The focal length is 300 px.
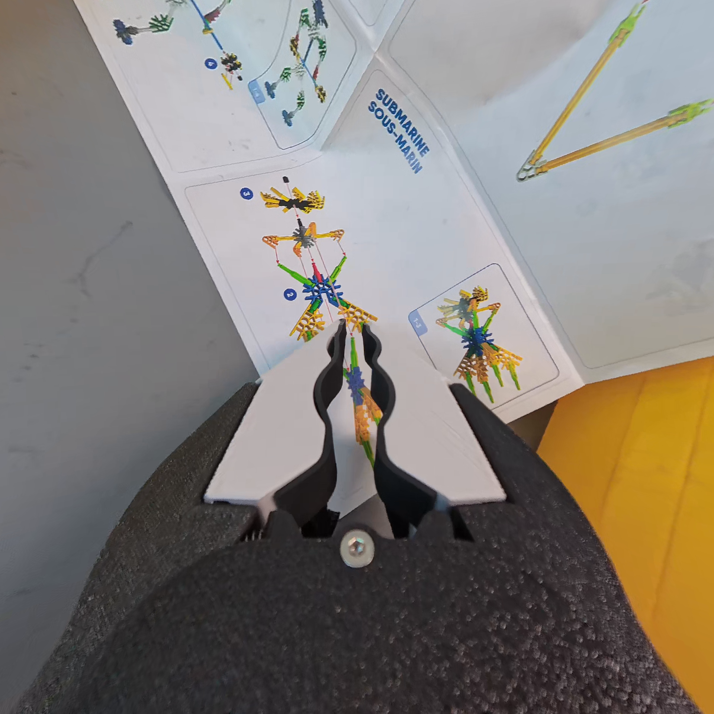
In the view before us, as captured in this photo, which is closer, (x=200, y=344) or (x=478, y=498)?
(x=478, y=498)

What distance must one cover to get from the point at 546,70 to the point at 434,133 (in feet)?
0.154

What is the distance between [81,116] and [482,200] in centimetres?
20.4

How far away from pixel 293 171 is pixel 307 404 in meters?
0.152

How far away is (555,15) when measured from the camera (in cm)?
10.5

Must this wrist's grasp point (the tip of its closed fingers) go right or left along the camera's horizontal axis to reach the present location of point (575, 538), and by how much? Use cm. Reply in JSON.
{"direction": "right", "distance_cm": 4.2}

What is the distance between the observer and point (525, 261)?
0.465 ft

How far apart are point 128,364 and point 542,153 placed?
20.1 centimetres

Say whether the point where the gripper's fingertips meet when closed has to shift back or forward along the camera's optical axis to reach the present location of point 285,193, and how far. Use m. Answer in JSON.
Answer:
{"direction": "forward", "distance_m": 0.019}

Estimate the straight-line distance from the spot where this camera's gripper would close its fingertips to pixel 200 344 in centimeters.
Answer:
7.7

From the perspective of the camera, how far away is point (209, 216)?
159mm

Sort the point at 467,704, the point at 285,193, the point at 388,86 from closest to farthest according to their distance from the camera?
the point at 467,704 < the point at 388,86 < the point at 285,193

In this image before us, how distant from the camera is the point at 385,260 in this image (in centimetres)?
16.6

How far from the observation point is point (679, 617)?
3.19 inches

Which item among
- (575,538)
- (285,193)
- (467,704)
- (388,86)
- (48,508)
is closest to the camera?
(467,704)

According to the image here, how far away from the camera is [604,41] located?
0.103 m

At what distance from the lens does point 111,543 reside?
0.056 meters

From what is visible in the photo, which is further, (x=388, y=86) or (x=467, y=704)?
(x=388, y=86)

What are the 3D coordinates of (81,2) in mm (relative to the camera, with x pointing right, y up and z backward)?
(-148, 190, -161)

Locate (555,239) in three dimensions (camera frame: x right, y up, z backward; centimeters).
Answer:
(8.7, 5.2, -13.2)

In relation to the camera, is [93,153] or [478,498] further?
[93,153]

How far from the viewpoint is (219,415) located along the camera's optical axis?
0.083 meters

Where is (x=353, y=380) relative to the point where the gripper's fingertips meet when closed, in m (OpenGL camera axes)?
(-0.002, -0.027, -0.009)

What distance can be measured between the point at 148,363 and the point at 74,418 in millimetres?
35

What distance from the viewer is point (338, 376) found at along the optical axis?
107 millimetres

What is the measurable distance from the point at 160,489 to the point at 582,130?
0.180m

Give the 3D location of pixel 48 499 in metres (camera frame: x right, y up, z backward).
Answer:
(-0.123, -0.057, -0.119)
